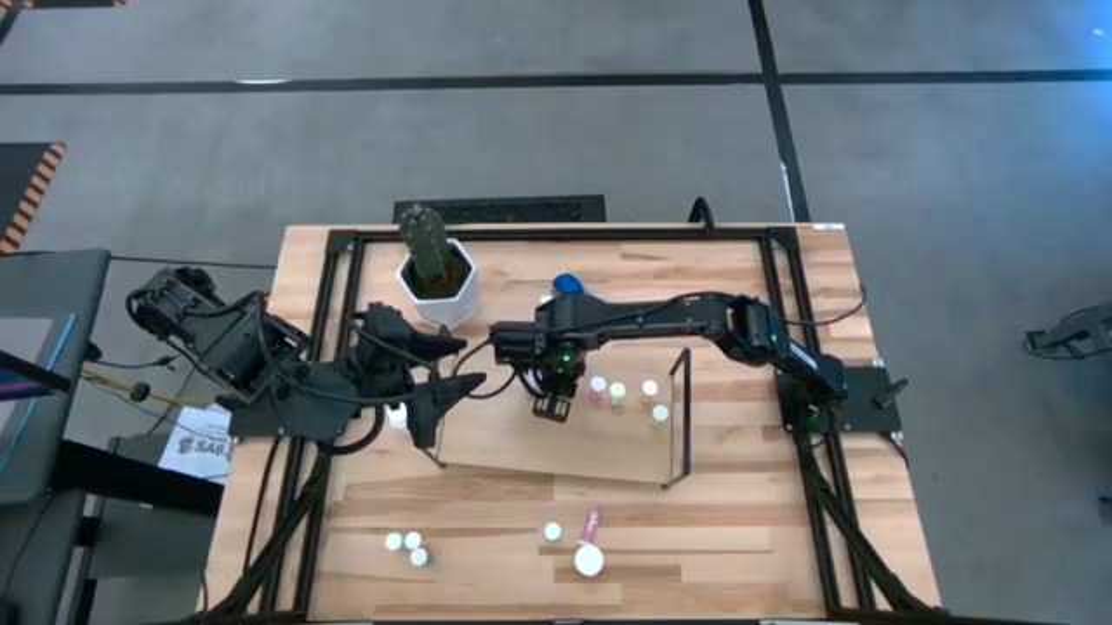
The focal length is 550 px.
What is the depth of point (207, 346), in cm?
52.8
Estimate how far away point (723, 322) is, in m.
0.696
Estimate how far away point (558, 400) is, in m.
0.860
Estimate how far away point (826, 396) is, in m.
0.903
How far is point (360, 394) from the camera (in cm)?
56.2
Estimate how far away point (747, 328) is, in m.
0.738
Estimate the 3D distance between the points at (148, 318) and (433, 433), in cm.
39.5
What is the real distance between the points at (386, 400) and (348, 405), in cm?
3.9
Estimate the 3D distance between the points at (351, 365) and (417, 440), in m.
0.105
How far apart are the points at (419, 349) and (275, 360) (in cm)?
16.5
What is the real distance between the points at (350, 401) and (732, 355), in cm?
47.4
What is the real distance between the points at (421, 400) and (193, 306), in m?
0.269
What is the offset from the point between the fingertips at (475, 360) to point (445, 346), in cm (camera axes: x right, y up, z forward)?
-3.6, 1.6, 0.7
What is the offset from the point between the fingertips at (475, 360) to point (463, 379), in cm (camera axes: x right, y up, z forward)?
-0.7, -1.7, -4.6
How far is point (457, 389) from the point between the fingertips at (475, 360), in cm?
5.5
